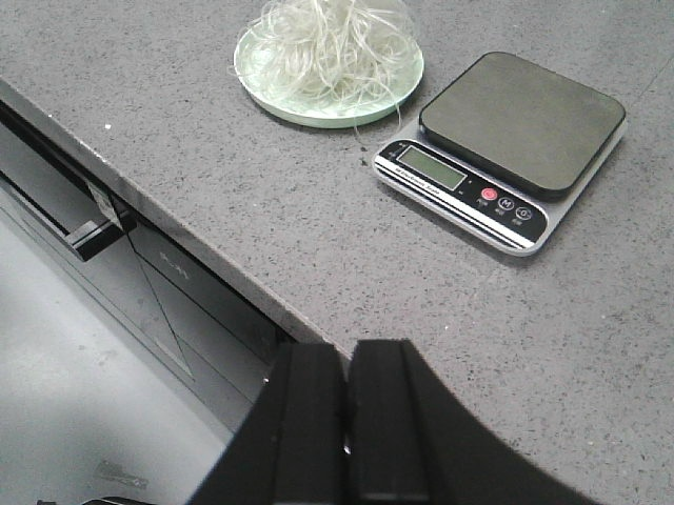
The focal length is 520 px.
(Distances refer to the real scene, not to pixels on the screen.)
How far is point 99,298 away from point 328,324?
106.3cm

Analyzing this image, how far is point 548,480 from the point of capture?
69mm

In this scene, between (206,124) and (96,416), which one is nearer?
(206,124)

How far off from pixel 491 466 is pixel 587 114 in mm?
445

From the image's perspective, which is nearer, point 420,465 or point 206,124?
point 420,465

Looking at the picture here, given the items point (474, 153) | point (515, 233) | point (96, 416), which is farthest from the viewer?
point (96, 416)

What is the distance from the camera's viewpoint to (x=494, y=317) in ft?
1.20

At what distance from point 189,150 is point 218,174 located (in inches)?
1.56

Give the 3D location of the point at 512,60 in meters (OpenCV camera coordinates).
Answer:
(0.167, -0.169, 0.489)

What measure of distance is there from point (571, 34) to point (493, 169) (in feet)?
0.95

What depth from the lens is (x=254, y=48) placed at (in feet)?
1.70

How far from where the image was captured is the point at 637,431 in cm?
32.0

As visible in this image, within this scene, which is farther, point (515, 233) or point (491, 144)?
point (491, 144)

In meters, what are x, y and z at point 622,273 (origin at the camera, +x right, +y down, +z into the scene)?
(0.216, 0.024, 0.392)

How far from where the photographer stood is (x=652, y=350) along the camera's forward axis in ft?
1.16

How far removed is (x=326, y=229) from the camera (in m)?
0.41

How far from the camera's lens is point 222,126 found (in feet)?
1.56

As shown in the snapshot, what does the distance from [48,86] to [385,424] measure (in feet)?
1.74

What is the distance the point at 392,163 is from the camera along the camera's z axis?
1.386 feet

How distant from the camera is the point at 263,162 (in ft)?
1.47

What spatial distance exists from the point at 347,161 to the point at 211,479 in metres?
0.40

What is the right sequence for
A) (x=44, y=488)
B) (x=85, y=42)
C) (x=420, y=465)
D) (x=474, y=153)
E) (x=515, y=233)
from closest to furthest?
(x=420, y=465)
(x=515, y=233)
(x=474, y=153)
(x=85, y=42)
(x=44, y=488)

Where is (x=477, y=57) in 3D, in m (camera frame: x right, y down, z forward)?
(0.154, -0.196, 0.558)
